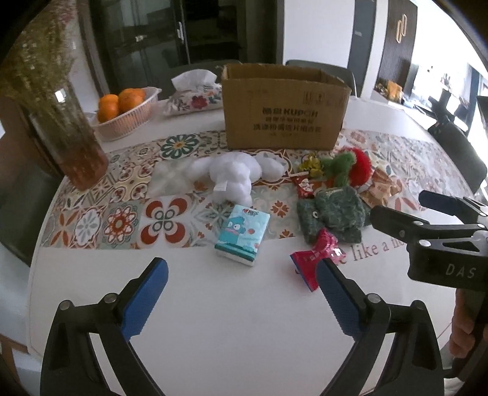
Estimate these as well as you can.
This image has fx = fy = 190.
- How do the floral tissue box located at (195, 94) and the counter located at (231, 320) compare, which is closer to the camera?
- The counter.
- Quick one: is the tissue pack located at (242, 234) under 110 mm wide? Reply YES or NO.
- YES.
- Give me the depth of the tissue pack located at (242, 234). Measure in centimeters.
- 23.5 cm.
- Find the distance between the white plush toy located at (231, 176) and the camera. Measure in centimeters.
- 25.1 cm.
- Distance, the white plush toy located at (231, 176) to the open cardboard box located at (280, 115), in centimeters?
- 15.7 cm.
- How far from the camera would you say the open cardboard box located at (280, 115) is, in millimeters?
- 303 mm.
